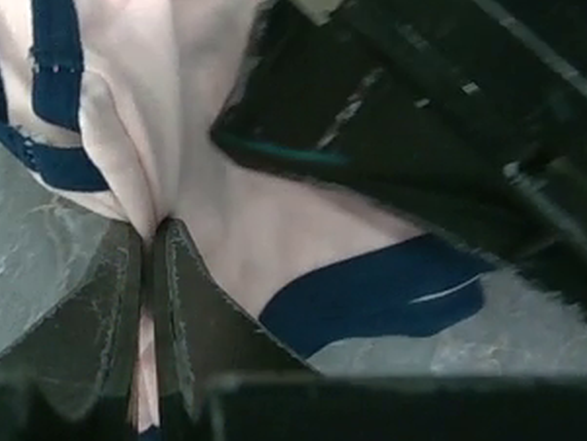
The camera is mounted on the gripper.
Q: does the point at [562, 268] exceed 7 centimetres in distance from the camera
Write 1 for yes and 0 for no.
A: 1
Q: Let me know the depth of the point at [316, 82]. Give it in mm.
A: 149 millimetres
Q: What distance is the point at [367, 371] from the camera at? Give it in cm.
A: 24.8 centimetres
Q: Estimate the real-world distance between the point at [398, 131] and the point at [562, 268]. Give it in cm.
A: 3.5 centimetres
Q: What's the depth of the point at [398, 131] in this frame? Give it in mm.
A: 144 millimetres
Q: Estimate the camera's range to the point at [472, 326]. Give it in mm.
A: 246 millimetres
